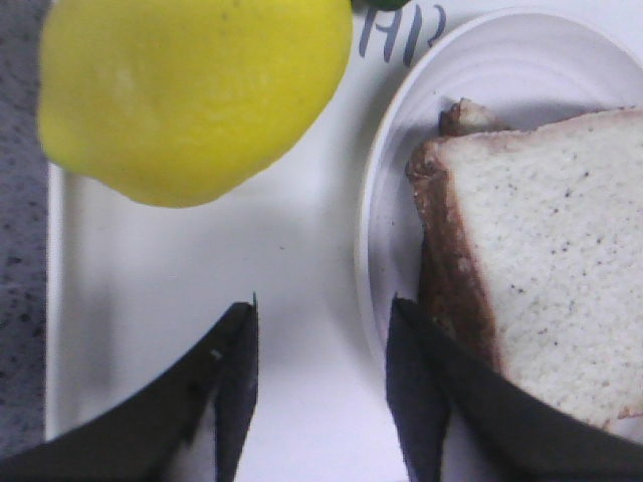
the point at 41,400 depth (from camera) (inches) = 6
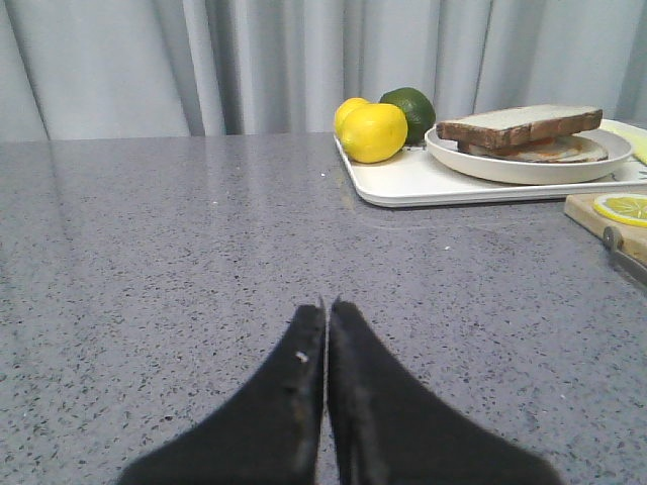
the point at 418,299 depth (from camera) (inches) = 11
